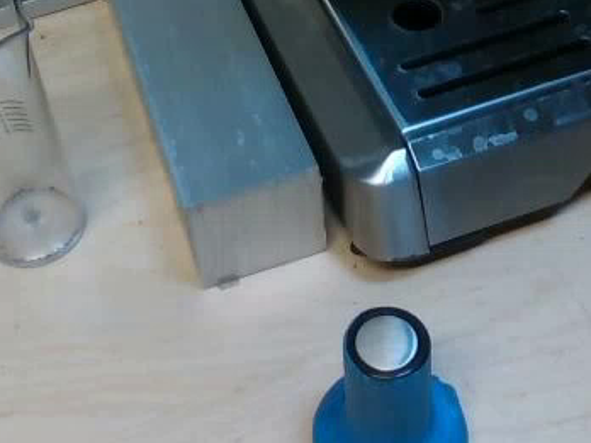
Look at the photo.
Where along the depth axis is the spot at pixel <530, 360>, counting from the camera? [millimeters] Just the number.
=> 365
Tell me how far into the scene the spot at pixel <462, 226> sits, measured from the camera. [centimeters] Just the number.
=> 37.9
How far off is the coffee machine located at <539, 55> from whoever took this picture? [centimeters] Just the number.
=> 37.8
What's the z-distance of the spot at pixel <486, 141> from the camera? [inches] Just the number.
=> 14.2
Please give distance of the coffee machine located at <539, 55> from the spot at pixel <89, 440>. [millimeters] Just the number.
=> 212
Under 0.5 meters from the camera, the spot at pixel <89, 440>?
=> yes
